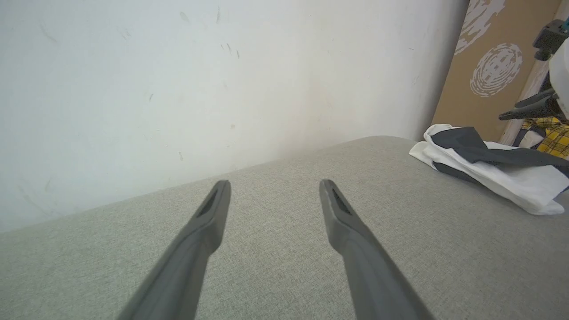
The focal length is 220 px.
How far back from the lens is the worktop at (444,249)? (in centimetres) 21.7
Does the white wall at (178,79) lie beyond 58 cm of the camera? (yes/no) No
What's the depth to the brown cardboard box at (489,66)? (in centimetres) 69.9
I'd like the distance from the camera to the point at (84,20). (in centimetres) 30.8
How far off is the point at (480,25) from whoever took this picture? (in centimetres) 68.8
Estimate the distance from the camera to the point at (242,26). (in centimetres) 42.9
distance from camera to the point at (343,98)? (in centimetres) 65.4
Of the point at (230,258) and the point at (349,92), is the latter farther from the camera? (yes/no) Yes
